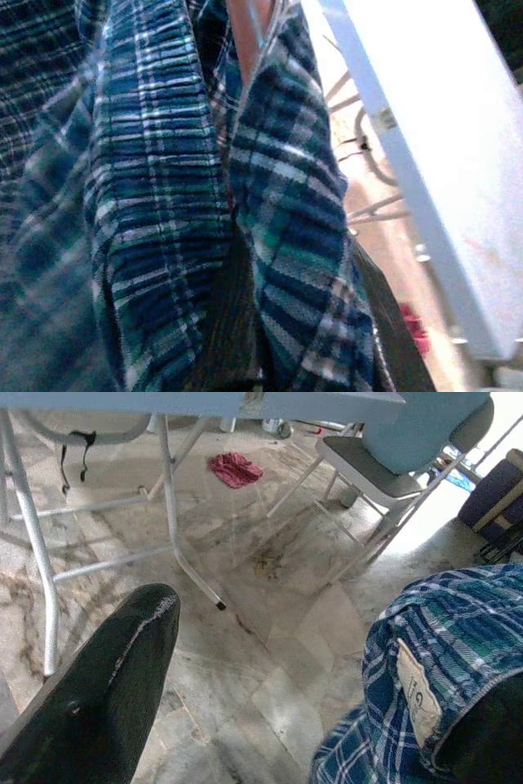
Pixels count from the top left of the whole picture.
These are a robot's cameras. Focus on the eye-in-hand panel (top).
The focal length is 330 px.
viewer distance to the point at (433, 169): 50 centimetres
the shorts at (163, 203) depth from viewpoint: 8 centimetres
the point at (194, 96) camera range: 9 centimetres
estimated depth of the point at (490, 265): 51 centimetres
lens-to-point at (50, 208) distance: 11 centimetres
depth to the point at (148, 232): 8 centimetres
